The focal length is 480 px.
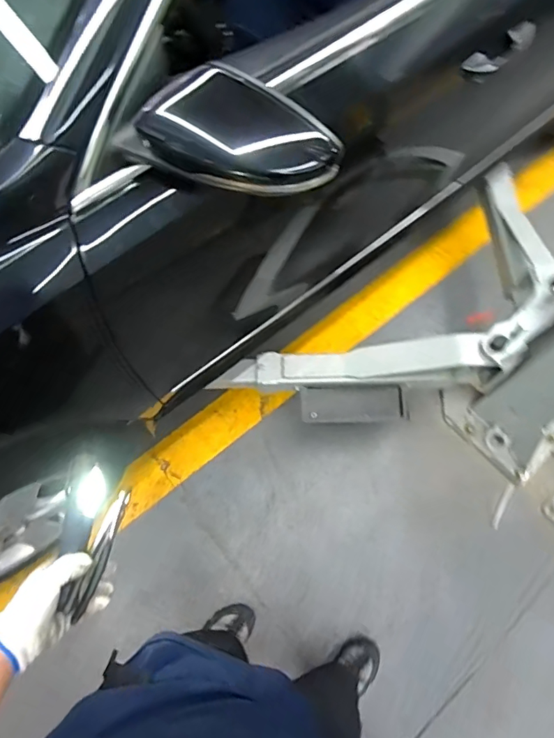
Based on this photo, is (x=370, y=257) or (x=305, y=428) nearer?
(x=370, y=257)

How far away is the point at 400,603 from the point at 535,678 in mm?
451

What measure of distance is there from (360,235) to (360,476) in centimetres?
78.6

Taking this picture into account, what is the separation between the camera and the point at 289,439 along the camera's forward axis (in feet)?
5.445

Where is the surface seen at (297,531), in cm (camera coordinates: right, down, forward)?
(6.6, 52.1, 152.4)

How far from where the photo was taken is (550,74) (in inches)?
54.78

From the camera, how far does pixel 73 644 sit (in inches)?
52.10

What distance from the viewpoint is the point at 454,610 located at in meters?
1.499

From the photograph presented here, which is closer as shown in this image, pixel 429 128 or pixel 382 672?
pixel 429 128

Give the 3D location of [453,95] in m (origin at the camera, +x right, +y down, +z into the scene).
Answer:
(0.438, -0.681, 1.185)

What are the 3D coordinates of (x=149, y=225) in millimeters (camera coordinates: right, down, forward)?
(-209, -235, 782)

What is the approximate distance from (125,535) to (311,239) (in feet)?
3.455

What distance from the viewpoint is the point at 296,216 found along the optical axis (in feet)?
4.106

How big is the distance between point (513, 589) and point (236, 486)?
37.81 inches

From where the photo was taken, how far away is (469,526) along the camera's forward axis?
1601 mm

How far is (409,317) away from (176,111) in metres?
1.372

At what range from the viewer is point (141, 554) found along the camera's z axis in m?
1.459

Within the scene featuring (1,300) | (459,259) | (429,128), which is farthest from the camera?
(459,259)

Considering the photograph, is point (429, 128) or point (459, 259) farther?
point (459, 259)

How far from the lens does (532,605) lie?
1.543 meters

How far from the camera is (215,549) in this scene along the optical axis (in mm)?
1487

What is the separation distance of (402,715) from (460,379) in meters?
0.999

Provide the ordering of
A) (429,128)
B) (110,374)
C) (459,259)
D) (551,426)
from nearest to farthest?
(110,374)
(429,128)
(551,426)
(459,259)
